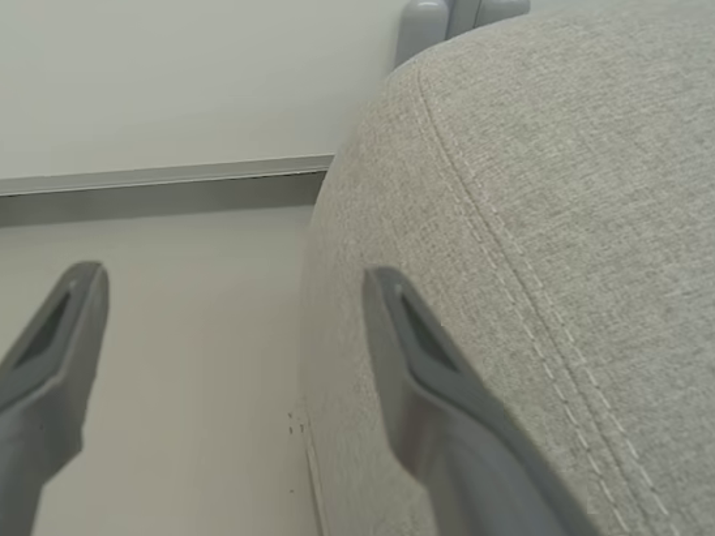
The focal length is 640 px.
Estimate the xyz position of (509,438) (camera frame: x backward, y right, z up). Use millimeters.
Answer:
(-80, 17, -20)

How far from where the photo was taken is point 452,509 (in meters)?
0.077

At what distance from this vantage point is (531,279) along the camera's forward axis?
20.4cm

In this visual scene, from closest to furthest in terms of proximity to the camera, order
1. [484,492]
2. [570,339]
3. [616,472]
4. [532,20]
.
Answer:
[484,492] → [616,472] → [570,339] → [532,20]

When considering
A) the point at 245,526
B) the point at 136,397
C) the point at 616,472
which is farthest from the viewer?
the point at 136,397

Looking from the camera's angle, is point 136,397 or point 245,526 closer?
point 245,526

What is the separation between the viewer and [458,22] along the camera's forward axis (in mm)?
599

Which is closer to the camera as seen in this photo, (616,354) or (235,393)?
(616,354)

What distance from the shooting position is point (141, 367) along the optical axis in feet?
1.859

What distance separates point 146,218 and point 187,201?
2.10 inches

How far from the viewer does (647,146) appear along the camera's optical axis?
22.1 centimetres

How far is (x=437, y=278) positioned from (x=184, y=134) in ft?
1.491

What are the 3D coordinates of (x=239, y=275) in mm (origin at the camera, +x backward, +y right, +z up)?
(-663, -123, -7)

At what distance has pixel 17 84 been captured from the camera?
0.539 metres

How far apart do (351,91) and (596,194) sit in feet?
1.452

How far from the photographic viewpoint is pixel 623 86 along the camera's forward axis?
0.247 meters

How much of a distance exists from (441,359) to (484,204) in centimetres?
14.5

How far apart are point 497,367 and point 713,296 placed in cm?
5.5

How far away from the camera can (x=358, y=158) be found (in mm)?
306

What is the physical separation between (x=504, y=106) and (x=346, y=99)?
39.0cm

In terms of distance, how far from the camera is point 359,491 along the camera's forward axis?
0.822ft

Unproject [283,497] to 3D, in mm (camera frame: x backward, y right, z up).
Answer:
(-498, -57, -181)

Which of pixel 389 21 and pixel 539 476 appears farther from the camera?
pixel 389 21
